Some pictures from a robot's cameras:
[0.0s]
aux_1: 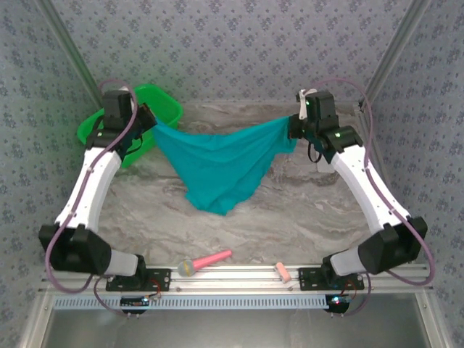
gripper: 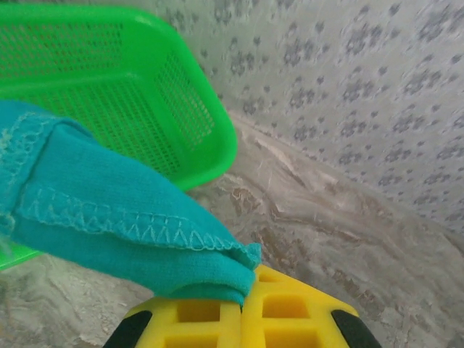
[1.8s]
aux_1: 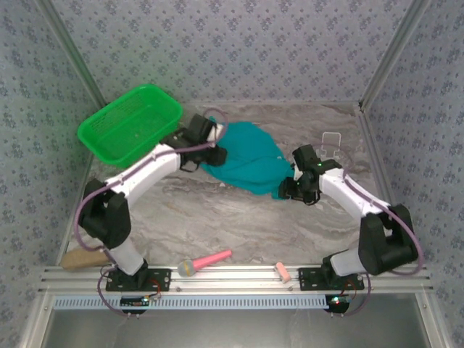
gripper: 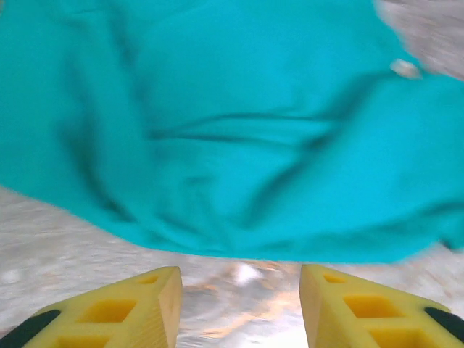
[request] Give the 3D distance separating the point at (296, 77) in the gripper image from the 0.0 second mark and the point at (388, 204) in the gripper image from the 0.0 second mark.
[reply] About 37.8 centimeters apart.
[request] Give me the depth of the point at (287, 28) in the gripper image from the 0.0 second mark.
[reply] Close to 38.2 centimeters.
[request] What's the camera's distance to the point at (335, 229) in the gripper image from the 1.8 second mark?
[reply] Close to 24.2 centimeters.
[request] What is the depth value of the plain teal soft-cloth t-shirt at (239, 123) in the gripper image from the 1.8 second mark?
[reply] About 24.6 centimeters.
